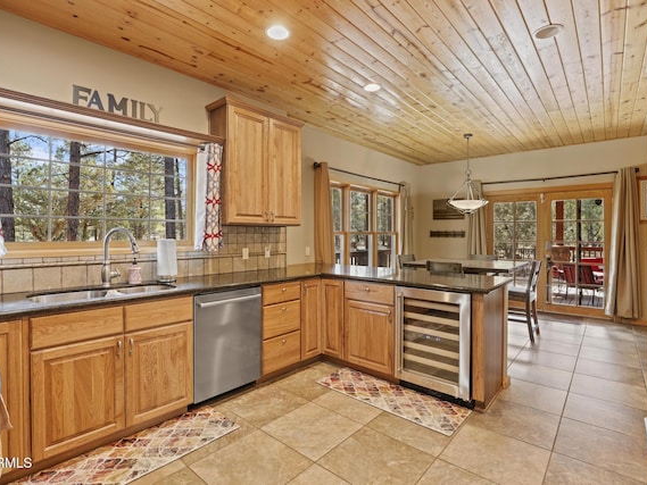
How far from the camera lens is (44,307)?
181 centimetres

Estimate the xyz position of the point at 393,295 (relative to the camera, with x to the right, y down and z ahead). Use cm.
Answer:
(57, 44, 297)

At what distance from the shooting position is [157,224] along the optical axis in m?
3.04

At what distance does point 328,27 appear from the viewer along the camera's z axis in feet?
7.80

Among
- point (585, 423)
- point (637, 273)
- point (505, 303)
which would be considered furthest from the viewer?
point (637, 273)

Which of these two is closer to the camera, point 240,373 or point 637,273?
point 240,373

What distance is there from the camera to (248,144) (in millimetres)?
3223

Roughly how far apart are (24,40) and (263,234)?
7.52ft

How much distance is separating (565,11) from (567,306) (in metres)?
4.72

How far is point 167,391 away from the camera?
2.33 m

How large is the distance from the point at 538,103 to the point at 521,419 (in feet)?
10.0

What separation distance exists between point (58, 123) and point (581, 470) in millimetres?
3744

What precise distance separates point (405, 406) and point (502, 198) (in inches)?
182

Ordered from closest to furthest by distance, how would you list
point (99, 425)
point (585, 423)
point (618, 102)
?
point (99, 425), point (585, 423), point (618, 102)

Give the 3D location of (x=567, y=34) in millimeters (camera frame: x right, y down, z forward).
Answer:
(1639, -1397, 2484)

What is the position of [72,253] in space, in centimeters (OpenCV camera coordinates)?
(-173, 8, 244)

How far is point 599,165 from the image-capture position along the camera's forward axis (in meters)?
5.29

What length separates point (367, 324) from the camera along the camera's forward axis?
3.15 metres

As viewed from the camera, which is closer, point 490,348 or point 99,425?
point 99,425

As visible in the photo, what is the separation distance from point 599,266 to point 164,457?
6079 millimetres

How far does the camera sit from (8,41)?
7.08 ft

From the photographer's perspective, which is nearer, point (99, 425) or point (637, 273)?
point (99, 425)

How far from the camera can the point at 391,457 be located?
80.6 inches
